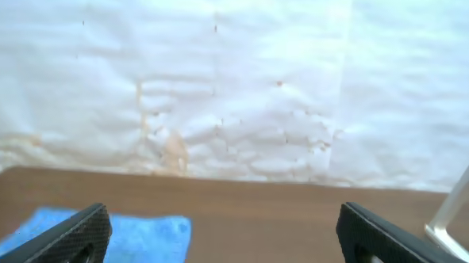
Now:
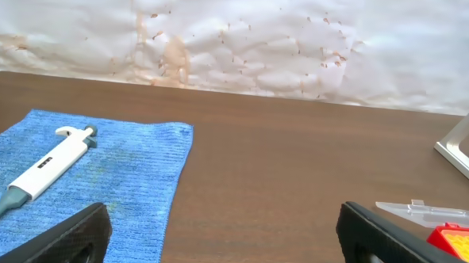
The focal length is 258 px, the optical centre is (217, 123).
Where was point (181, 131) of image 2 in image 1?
[179, 226]
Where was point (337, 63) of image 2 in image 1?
[323, 149]
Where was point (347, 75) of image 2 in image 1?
[334, 159]
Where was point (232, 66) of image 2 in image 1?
[226, 155]
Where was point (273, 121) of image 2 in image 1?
[267, 209]
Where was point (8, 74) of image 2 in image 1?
[19, 169]
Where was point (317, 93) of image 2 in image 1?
[308, 176]
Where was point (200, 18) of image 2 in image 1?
[196, 115]
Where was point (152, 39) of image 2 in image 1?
[154, 134]
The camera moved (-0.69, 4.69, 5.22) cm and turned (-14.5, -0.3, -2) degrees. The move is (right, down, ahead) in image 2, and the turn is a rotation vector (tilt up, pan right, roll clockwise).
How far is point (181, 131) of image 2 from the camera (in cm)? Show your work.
Match in image 1: (179, 226)
Lens distortion: small
With the camera's turn undone = (179, 226) rotated by (14.5, 0.3, 2) degrees = (180, 155)
Shift in y = 155 − 131 = 24 px
Pixels from centre = 155 − 123 = 32 px
Depth = (focal length × move down − pixels from centre × move ahead) / shift = (258 × 4.69 − 32 × 5.22) / 24 = (1210.02 − 167.04) / 24 = 1042.98 / 24 = 43.5 cm
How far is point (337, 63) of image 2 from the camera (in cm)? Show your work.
Match in image 1: (323, 149)
Lens distortion: small
With the camera's turn undone = (323, 149) rotated by (14.5, 0.3, 2) degrees = (325, 87)
Shift in y = 87 − 63 = 24 px
Pixels from centre = 87 − 123 = -36 px
Depth = (focal length × move down − pixels from centre × move ahead) / shift = (258 × 4.69 − (-36) × 5.22) / 24 = (1210.02 − (-187.92)) / 24 = 1397.94 / 24 = 58.2 cm
